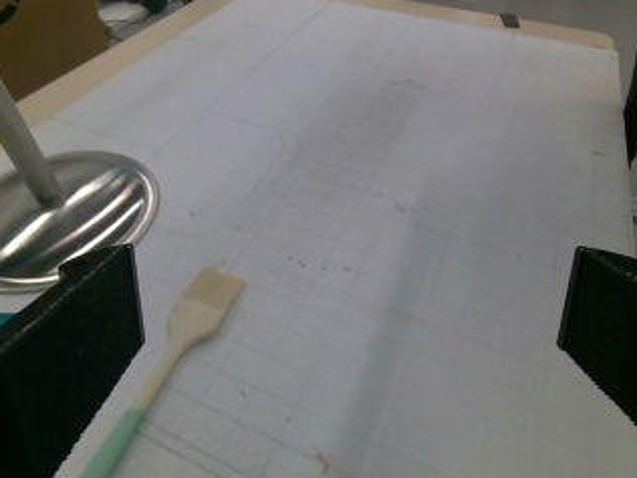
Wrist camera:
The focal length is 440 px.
Checking: how far is the small spatula at (x=192, y=319) from the metal stand at (x=51, y=224)?
[1] 8 centimetres
[2] 5 centimetres
[3] 13 centimetres
[4] 3 centimetres
Answer:
3
Nearer to camera: the metal stand at (x=51, y=224), or the small spatula at (x=192, y=319)?
[1] the small spatula
[2] the metal stand
Answer:
1
Estimate, in the real 3D scene, the distance from the spot at pixel (x=577, y=103) to the spot at pixel (x=79, y=454).
[1] 51 centimetres
[2] 106 centimetres
[3] 223 centimetres
[4] 24 centimetres
Answer:
1
What's the depth of the spot at pixel (x=452, y=390) in this frame?
[1] 24 centimetres
[2] 49 centimetres
[3] 100 centimetres
Answer:
1
